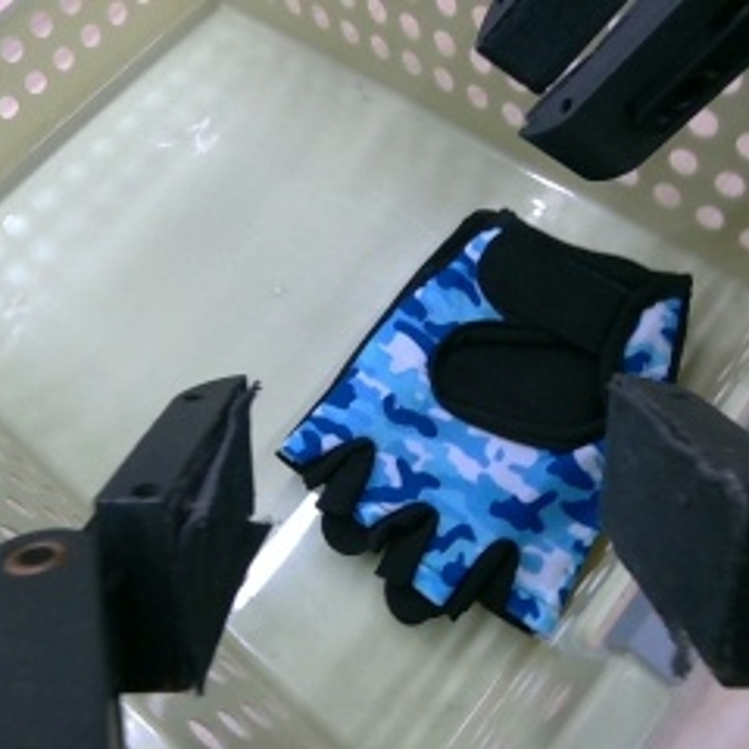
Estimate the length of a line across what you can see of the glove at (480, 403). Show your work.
True size ≈ 11.7 cm
Endpoints: (388, 599), (558, 241)
Apparent size = √((558 - 388)² + (599 - 241)²) = 396 px
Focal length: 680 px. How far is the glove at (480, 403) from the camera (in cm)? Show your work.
Distance from the camera = focal length · true size / apparent size = 680 · 11.7 / 396 = 20.1 cm
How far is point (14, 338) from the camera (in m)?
0.249
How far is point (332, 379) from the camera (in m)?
0.229
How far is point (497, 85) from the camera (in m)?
0.234
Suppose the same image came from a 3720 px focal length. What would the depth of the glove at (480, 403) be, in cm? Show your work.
Distance from the camera = focal length · true size / apparent size = 3720 · 11.7 / 396 = 109.9 cm
